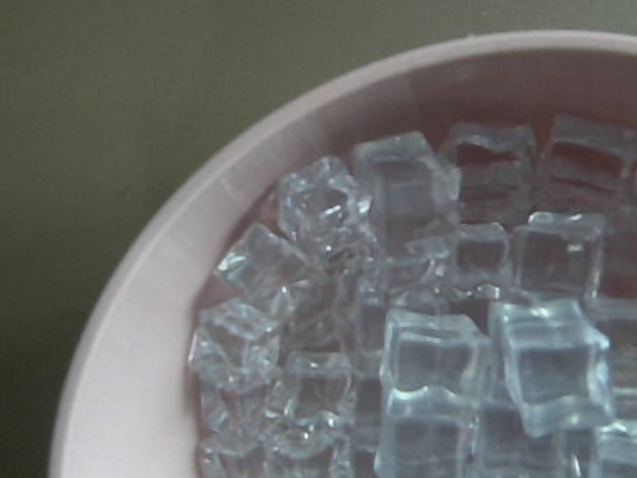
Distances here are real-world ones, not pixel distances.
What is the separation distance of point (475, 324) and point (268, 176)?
0.07 meters

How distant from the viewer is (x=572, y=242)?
0.17 meters

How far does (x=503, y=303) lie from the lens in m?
0.17

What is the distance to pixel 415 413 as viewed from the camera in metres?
0.17

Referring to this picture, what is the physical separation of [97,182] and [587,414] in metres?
0.17

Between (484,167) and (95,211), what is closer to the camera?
(484,167)

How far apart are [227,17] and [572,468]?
0.17 m

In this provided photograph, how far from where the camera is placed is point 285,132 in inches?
5.05

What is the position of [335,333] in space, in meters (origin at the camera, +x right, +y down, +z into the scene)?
(0.005, 0.026, 0.179)

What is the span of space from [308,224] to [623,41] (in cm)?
8.8

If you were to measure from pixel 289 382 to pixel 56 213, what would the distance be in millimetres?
108

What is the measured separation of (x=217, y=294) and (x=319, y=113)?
69mm

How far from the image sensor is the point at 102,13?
0.22 m

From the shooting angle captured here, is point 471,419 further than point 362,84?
Yes

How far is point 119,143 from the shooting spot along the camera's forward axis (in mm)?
227

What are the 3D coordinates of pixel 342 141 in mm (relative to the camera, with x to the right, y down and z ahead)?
(6, -24, 161)

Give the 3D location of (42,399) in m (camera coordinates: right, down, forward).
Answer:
(-0.099, 0.057, 0.245)

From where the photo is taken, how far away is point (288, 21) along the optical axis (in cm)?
21.5

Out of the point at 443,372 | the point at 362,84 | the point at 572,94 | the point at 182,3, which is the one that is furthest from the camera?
the point at 182,3

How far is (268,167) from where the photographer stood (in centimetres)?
14.8

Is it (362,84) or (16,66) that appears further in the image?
(16,66)

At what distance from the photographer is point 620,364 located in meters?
0.16

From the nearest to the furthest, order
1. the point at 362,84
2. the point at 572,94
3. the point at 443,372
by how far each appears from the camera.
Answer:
the point at 362,84, the point at 572,94, the point at 443,372
